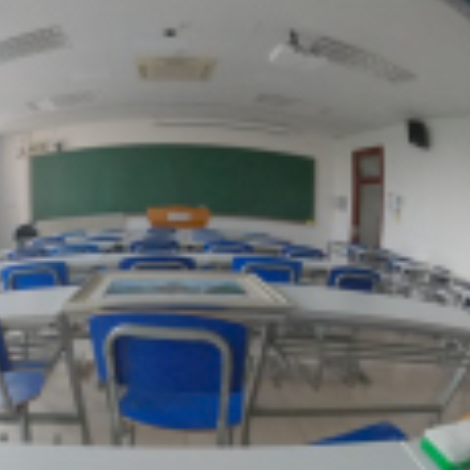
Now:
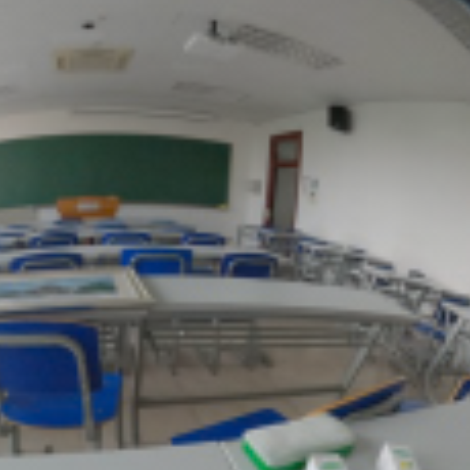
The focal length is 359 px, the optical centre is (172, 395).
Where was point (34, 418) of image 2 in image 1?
[158, 419]
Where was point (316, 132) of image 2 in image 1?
[397, 148]
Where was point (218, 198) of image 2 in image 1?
[304, 213]
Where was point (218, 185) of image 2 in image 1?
[304, 201]
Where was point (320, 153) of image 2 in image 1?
[402, 169]
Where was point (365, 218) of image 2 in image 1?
[449, 237]
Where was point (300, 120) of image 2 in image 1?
[380, 135]
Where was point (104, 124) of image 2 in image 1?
[188, 135]
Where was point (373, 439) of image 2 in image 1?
out of view
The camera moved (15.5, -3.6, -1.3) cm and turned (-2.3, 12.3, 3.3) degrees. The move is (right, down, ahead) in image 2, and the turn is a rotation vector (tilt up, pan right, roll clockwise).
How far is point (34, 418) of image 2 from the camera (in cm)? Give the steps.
In image 1: (158, 419)
Lens distortion: too large to triangulate
Depth ≈ 105.0 cm
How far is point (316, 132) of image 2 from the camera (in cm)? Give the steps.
In image 1: (397, 148)
Lens distortion: too large to triangulate
Depth ≈ 421.0 cm
